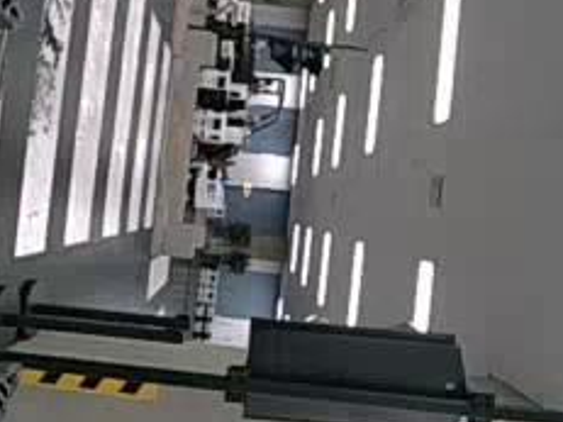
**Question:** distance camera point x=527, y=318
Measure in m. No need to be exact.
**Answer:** I'd say 2.99 m.

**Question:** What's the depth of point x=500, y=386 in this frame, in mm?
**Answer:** Roughly 3124 mm from the viewpoint.

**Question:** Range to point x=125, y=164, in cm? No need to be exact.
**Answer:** Maybe 457 cm.

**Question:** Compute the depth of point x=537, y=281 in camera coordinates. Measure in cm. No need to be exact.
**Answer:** 294 cm.

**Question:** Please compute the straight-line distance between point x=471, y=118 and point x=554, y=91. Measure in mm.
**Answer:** It's about 954 mm.

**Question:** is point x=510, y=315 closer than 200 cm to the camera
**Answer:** No

